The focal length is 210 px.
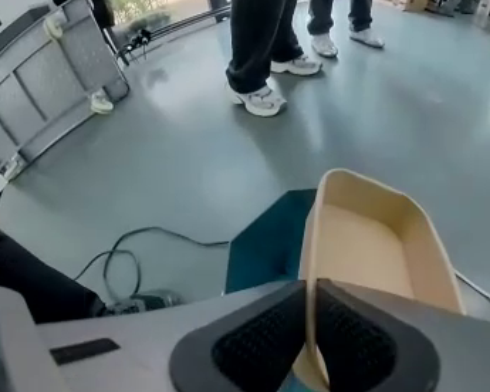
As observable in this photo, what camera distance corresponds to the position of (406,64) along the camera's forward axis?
761mm

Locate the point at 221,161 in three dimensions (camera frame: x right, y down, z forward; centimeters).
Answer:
(-7.9, -11.0, 70.0)

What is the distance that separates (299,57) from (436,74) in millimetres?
717

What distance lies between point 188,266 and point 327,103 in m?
0.71

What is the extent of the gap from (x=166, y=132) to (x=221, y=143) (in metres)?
0.28

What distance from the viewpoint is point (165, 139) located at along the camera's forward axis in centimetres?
84.5

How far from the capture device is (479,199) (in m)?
0.37

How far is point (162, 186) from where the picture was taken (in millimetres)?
711

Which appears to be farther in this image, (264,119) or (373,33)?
(373,33)

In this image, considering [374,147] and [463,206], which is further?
[374,147]

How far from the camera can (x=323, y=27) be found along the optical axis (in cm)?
87.4

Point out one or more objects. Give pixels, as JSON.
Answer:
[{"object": "teal trash bin", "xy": [260, 236]}, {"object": "beige container", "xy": [374, 236]}]

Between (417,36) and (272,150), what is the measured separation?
1457 mm

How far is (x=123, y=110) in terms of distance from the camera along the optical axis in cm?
112.0

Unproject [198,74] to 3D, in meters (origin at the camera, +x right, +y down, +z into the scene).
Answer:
(-0.286, -0.649, 1.107)

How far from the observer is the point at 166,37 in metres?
1.67

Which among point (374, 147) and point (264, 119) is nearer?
point (374, 147)

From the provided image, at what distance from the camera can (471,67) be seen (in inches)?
25.60
